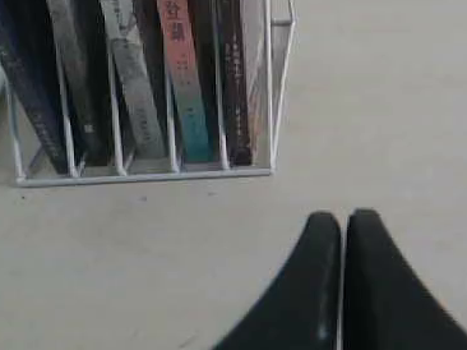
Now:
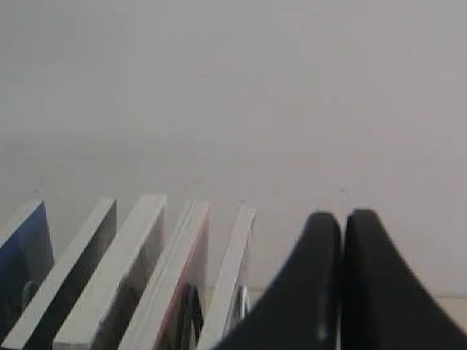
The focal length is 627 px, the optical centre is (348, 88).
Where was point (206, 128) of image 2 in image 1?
out of view
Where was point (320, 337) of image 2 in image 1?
on the gripper
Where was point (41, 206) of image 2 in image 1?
out of view
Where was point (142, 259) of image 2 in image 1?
out of view
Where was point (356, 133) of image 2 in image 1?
out of view
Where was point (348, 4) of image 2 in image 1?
out of view
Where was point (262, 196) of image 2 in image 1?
out of view
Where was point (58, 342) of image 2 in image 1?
out of view
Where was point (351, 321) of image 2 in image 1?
on the gripper
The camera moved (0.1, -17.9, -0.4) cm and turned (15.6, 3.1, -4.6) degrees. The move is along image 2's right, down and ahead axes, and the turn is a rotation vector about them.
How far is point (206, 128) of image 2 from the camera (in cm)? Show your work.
Match in image 1: out of view, so can't triangulate
Depth by eye ≈ 62.1 cm
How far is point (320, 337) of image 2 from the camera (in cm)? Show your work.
Match in image 1: it moves with the camera, so can't triangulate
Depth by eye ≈ 7.5 cm
